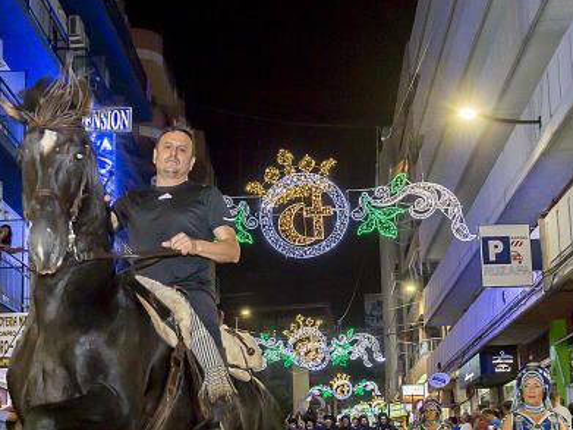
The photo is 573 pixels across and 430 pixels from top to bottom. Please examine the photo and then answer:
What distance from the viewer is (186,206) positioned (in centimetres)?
540

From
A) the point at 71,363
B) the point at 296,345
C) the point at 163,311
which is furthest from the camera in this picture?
the point at 296,345

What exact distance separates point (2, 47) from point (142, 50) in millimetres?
33354

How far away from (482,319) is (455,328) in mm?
10292

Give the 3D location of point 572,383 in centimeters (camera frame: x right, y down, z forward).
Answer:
(849, 503, 3064)

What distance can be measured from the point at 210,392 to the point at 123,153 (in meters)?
36.5

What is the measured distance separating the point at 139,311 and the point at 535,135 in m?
21.9

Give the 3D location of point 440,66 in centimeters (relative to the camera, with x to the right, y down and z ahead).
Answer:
(599, -574, 4083)

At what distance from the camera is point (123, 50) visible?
41.6m

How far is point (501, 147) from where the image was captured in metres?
34.4

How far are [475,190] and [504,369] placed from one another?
23.4ft

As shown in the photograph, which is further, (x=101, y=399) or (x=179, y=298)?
(x=179, y=298)

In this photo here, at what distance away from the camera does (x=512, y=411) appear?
919cm

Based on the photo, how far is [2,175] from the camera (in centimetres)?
2760

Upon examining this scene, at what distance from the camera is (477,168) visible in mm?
36818

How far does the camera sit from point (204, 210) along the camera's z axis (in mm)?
5412

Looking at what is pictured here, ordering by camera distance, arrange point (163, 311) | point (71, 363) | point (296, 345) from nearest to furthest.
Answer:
1. point (71, 363)
2. point (163, 311)
3. point (296, 345)

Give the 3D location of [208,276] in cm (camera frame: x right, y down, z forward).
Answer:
(-41, 33, 545)

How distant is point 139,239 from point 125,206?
0.20 m

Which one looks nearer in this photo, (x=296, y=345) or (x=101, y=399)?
(x=101, y=399)

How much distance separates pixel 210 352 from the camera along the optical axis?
16.5ft

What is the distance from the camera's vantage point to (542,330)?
35.1 metres
